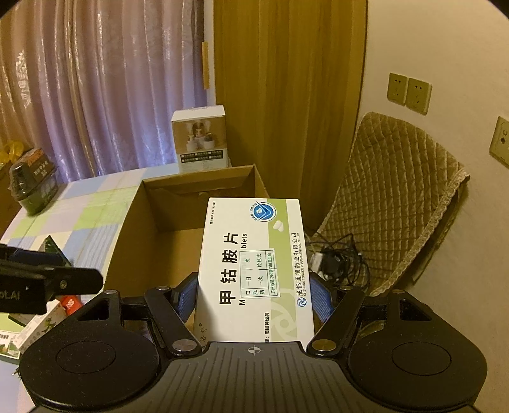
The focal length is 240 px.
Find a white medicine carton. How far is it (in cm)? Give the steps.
Location: (253, 277)
Opposite edges: (199, 270), (308, 274)
Apparent size = sqrt((308 - 199)**2 + (274 - 270)**2) = 109 px
True size ~ 6.3 cm
Depth = focal length * true size / apparent size = 240 * 6.3 / 109 = 13.9 cm
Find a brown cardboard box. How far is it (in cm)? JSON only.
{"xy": [158, 247], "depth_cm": 43.9}
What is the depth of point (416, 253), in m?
0.484
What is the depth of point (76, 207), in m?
0.556
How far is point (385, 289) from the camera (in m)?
0.585
